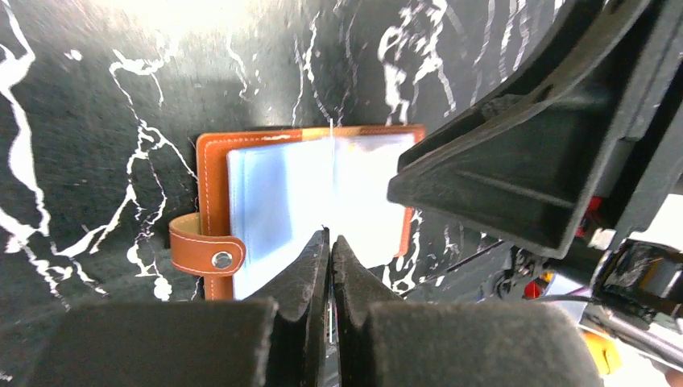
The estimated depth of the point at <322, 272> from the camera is 0.10 m.
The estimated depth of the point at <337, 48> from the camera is 0.20 m.
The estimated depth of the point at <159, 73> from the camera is 0.15 m.
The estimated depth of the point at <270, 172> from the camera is 0.18 m.
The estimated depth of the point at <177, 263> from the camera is 0.17 m.
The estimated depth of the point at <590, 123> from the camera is 0.13 m.
